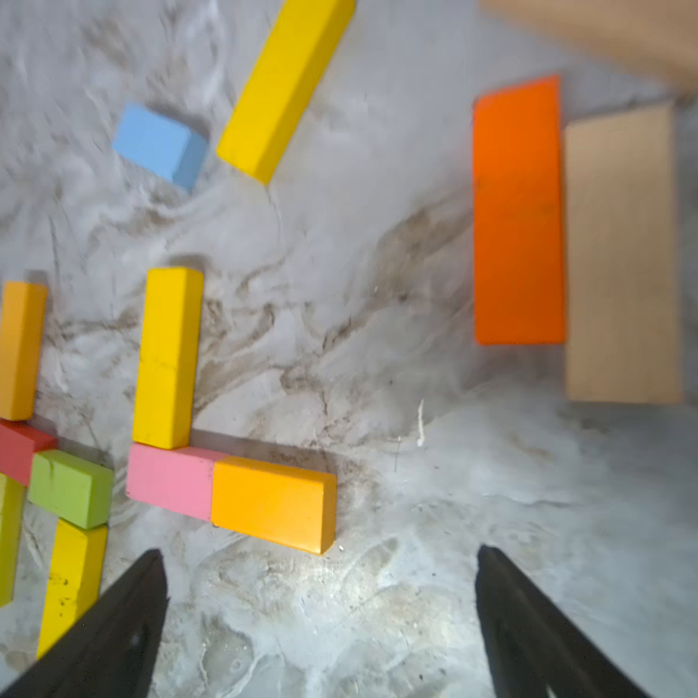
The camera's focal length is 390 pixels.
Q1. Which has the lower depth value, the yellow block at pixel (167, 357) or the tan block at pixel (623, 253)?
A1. tan block

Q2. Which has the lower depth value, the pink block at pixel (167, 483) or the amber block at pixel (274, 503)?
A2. amber block

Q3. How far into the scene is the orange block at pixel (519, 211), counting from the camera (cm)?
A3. 14.1

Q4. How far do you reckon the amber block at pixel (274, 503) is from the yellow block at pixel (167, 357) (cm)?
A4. 9.2

